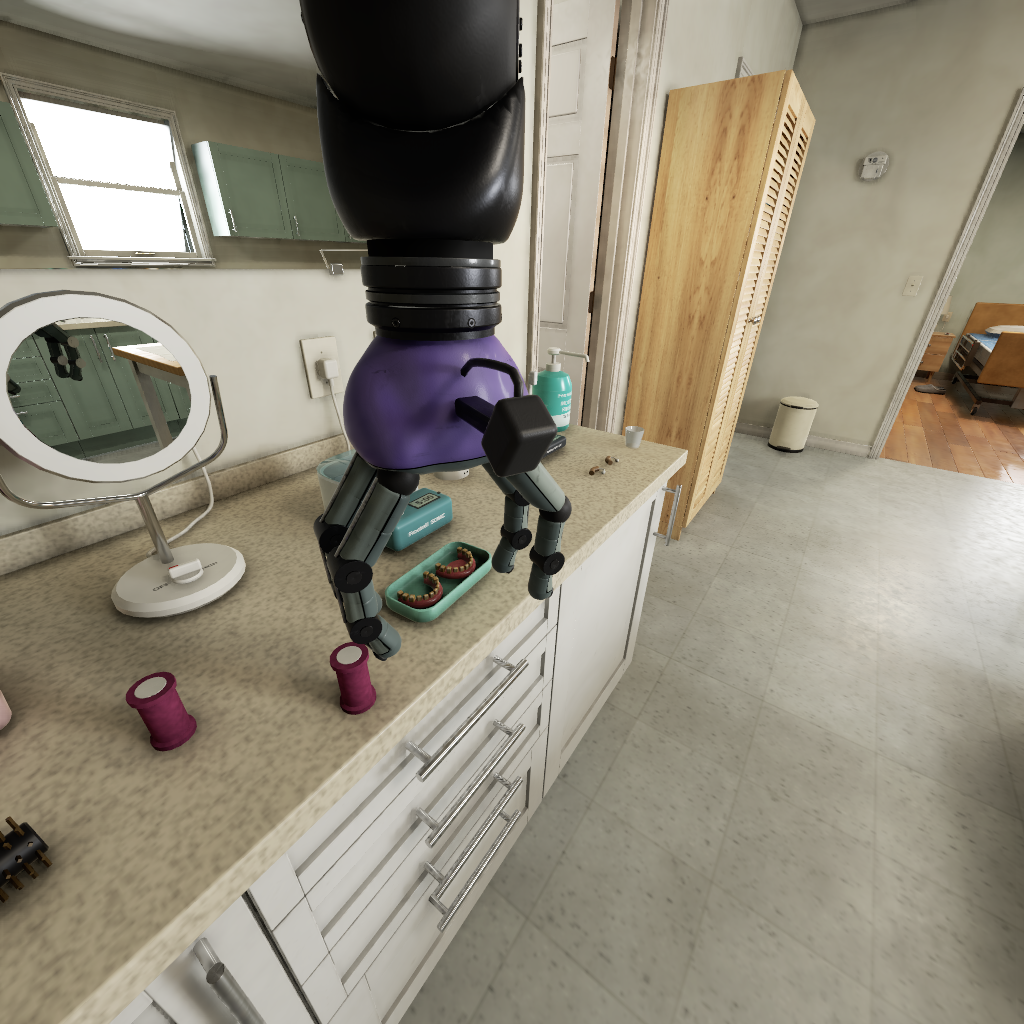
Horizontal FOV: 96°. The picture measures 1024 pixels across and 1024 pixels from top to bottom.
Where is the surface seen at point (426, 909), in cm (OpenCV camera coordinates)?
(-13.1, 60.7, 69.6)

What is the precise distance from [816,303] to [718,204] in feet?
6.918

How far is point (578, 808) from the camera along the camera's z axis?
1.180 meters

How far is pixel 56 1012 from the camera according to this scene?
0.258m

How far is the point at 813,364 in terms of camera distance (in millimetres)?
3397

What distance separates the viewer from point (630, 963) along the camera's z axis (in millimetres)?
920

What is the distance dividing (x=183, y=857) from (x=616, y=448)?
966 millimetres

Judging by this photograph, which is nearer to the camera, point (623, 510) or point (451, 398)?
point (451, 398)

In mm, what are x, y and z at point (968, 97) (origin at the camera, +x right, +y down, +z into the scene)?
(2532, -2299, 2527)

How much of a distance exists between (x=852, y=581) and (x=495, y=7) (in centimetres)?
250.7

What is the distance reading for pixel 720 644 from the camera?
1.701 meters

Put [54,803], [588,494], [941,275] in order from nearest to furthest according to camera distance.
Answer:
[54,803] < [588,494] < [941,275]

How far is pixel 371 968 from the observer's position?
0.606 meters

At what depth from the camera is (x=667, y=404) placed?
2.104 m

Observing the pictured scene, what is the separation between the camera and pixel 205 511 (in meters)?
0.742

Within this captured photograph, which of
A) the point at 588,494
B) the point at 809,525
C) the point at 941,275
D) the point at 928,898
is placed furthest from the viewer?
the point at 941,275

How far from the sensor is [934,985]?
0.900 m

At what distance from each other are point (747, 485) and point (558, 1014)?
9.084 feet

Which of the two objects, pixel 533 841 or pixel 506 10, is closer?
pixel 506 10

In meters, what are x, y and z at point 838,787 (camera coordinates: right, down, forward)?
(0.888, 0.750, 1.240)

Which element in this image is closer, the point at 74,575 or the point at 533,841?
the point at 74,575

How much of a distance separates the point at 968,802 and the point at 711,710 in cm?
64.2

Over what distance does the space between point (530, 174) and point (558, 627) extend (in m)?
1.183
